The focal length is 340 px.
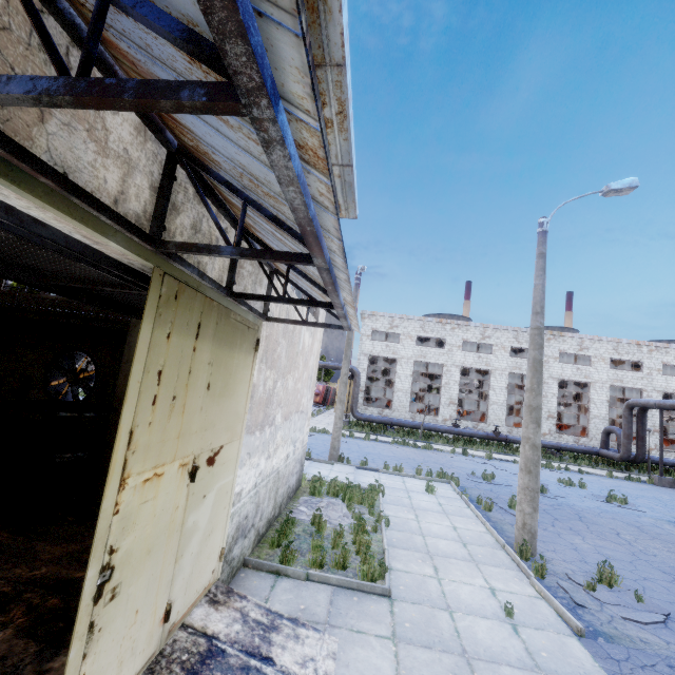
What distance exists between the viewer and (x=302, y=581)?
5.98 meters

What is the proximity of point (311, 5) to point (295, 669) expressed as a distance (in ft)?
33.1

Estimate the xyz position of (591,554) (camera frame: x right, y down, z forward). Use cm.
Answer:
(673, 575, 895)

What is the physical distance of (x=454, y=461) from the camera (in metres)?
19.9

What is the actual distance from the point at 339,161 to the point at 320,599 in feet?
34.4

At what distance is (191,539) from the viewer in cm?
407

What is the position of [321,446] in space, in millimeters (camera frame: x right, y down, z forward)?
(-911, 6085, 18812)

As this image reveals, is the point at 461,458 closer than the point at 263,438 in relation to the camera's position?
No

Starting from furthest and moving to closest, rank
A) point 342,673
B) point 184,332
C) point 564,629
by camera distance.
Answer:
point 564,629
point 342,673
point 184,332

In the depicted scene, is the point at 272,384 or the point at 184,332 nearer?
the point at 184,332

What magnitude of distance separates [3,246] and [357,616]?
21.8 feet

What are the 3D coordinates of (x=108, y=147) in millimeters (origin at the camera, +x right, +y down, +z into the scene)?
(-1541, -1279, 2268)

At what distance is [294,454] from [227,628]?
17.8 feet

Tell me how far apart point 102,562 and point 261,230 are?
129 inches

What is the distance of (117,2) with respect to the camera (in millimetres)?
1271

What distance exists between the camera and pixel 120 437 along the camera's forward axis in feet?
8.83

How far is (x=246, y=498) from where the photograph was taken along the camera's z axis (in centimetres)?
594

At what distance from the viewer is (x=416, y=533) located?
8.77 m

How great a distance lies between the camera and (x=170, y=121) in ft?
8.06

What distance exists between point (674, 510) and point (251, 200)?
2187 cm

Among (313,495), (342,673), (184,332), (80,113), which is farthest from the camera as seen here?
(313,495)

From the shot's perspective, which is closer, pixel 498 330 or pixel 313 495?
pixel 313 495

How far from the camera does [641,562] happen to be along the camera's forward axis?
29.0 feet
